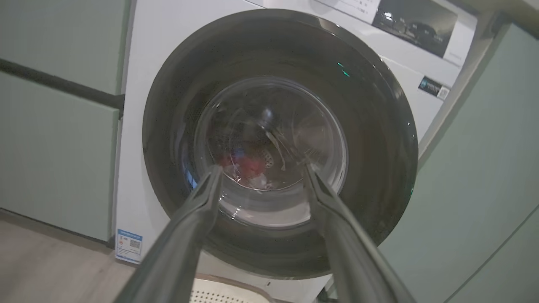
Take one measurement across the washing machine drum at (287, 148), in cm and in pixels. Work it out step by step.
True size ≈ 47.7 cm
Edge pixels: (178, 46), (384, 238)
Size in pixels = √((384 - 178)² + (238 - 46)²) = 282 px
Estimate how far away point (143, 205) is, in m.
0.497
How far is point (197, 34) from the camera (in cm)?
32.8
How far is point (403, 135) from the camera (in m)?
0.300
